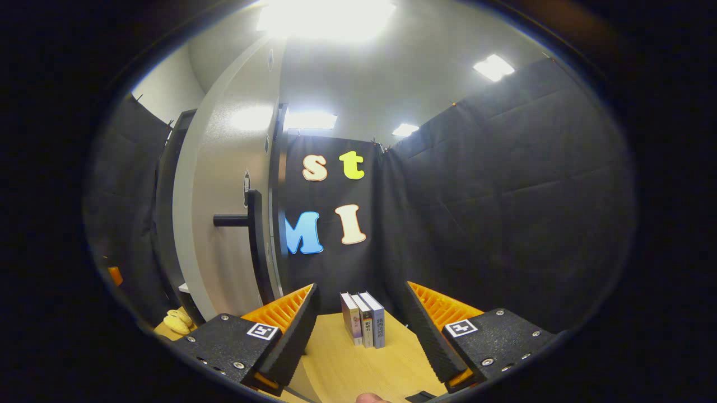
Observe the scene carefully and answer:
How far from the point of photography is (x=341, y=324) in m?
0.615

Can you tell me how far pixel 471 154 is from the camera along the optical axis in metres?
0.687

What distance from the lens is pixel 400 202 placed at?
1135 millimetres

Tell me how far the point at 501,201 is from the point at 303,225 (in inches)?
39.01

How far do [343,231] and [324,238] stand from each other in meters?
0.131

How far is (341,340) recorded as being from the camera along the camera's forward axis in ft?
1.648

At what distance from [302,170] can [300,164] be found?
2.32 inches

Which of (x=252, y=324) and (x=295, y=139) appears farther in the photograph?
(x=295, y=139)

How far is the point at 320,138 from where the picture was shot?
4.360ft

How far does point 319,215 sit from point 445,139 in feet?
2.864

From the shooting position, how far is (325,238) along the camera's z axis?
101.3 cm

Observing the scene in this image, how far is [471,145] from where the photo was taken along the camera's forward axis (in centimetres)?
68.2

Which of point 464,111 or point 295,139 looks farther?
point 295,139

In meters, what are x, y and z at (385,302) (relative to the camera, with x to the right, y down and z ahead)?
(0.165, 0.714, 1.008)

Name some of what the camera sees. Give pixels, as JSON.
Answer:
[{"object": "yellow plush toy", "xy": [180, 320]}]

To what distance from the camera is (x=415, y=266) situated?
943mm

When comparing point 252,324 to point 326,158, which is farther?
point 326,158

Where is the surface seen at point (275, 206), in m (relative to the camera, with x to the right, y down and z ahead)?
(-0.195, 0.001, 0.388)
